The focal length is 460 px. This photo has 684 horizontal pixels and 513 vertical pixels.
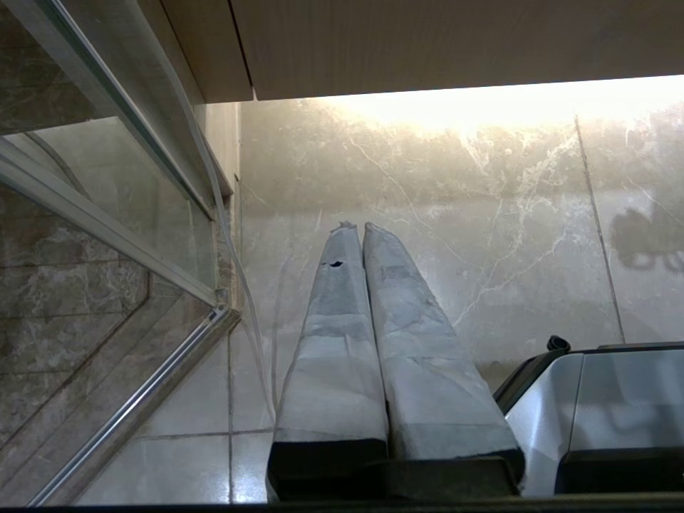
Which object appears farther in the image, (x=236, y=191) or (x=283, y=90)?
(x=236, y=191)

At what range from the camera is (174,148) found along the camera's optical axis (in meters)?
0.491

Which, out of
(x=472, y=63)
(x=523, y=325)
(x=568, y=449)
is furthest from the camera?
(x=523, y=325)

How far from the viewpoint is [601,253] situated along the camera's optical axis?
0.712 m

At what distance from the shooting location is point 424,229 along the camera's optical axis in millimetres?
709

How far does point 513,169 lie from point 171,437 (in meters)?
0.651

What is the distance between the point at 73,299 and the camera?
2.071 ft

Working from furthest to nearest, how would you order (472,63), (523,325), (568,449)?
1. (523,325)
2. (472,63)
3. (568,449)

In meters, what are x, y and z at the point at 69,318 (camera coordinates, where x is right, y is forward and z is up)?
(-0.388, 0.624, -0.089)

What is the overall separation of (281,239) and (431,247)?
0.228m

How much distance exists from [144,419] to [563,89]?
810 mm

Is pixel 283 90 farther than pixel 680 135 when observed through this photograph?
No

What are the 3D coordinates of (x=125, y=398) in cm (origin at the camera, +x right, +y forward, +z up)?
(-29.4, 59.7, -19.3)

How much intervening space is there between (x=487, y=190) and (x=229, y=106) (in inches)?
16.30

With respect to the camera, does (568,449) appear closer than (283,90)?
Yes

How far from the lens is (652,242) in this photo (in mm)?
718

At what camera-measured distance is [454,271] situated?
69.5 cm

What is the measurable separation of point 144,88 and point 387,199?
404 millimetres

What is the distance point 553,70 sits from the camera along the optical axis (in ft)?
1.769

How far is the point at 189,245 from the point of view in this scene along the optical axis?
0.544 meters

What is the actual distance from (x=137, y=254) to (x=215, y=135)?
0.822 ft

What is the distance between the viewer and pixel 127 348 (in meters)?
0.616

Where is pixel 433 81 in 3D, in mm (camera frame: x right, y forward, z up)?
(103, 533, 200)
